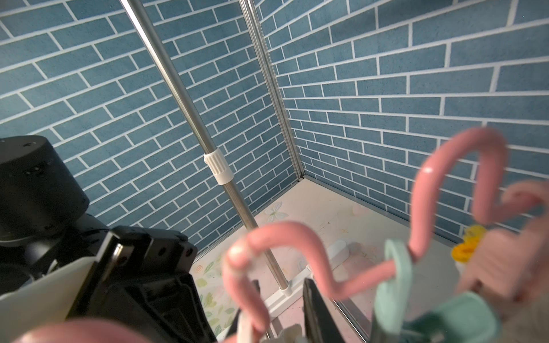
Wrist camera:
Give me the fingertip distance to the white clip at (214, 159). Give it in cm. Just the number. 23.2
